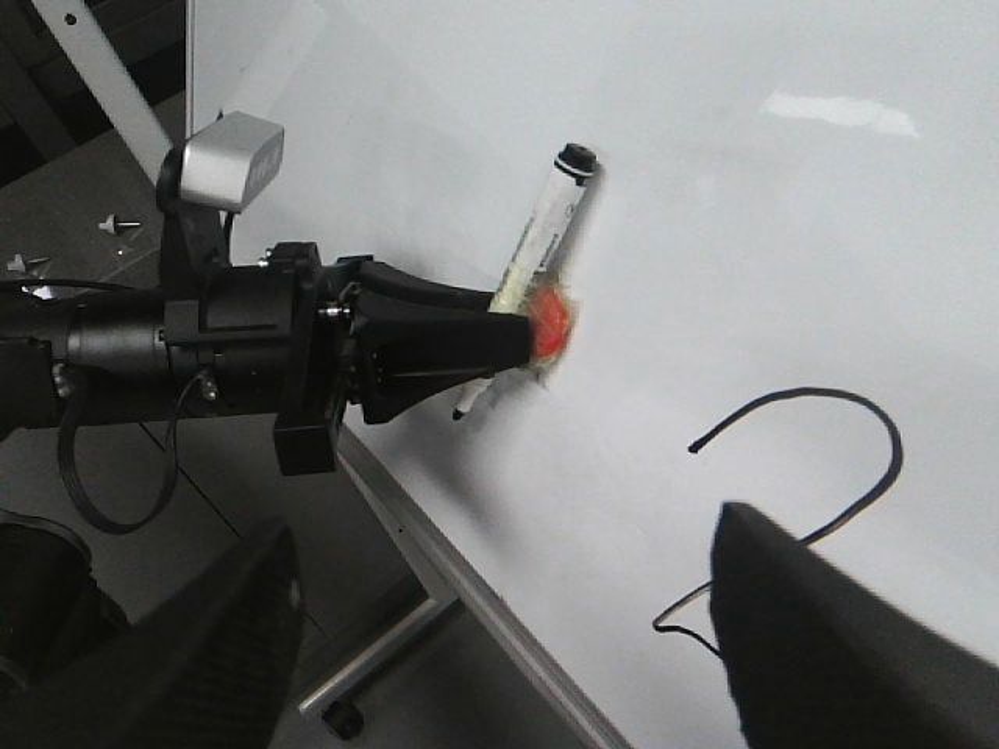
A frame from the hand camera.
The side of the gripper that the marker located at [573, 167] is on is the right.
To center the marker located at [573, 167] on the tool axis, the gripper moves 27mm to the right and 38mm up.
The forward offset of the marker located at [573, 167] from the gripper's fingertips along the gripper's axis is 188mm.
